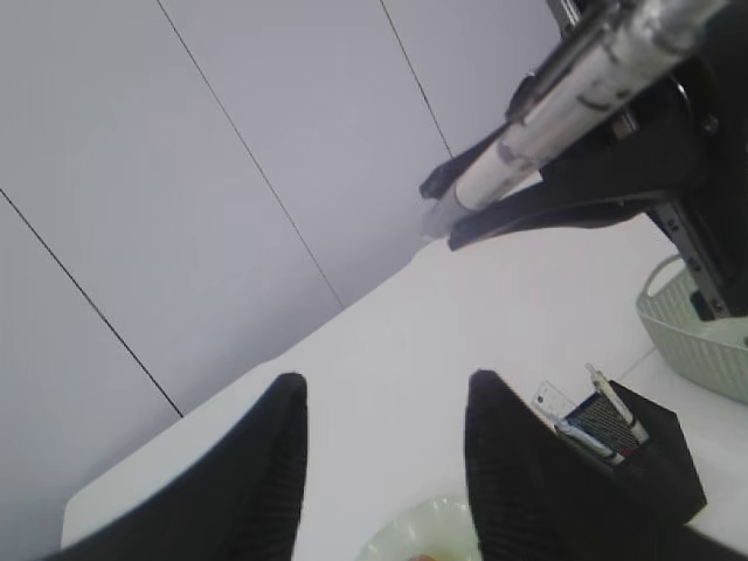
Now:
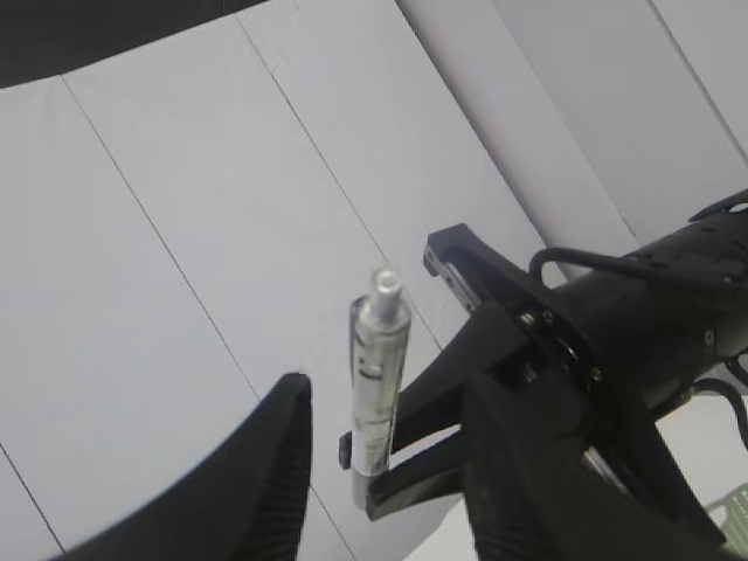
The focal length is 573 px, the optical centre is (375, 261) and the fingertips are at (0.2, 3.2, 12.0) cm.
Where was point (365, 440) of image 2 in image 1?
[508, 173]
